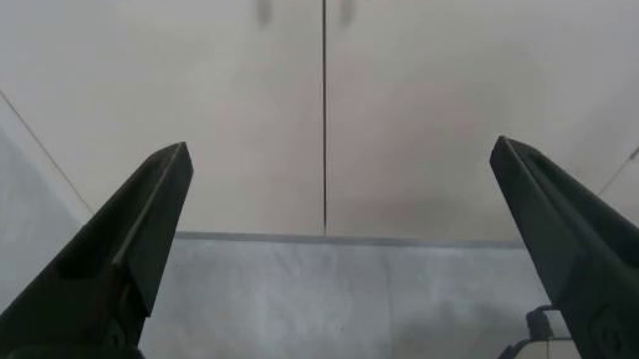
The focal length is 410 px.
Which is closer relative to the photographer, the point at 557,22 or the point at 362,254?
the point at 557,22

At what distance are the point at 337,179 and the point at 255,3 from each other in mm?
297

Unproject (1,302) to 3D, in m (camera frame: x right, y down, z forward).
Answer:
(-0.456, 0.177, 0.568)

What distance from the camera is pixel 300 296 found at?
818 millimetres

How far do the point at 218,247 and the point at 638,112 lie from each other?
767mm

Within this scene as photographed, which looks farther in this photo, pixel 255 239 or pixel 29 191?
pixel 255 239

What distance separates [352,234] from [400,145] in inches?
9.58

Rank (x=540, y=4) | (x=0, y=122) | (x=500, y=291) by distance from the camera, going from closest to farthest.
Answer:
(x=540, y=4) → (x=0, y=122) → (x=500, y=291)

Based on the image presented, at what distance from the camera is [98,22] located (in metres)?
0.419

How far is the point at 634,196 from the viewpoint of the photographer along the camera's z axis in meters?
0.632

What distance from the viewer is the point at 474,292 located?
0.814 meters

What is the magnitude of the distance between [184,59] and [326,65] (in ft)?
0.530

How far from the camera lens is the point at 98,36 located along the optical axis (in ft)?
1.421

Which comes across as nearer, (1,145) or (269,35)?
(269,35)

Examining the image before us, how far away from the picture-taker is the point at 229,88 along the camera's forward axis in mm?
485

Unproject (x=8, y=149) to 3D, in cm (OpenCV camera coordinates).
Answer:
(-45.2, -4.3, 57.2)

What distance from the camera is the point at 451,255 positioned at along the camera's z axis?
869mm

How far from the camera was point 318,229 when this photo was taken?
2.403ft

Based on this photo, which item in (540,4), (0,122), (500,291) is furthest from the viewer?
(500,291)

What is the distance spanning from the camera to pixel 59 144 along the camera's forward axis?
572 millimetres

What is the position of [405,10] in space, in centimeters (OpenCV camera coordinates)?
(8.7, -16.9, 39.9)

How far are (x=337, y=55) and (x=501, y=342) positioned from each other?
626 millimetres

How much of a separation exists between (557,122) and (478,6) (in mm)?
214
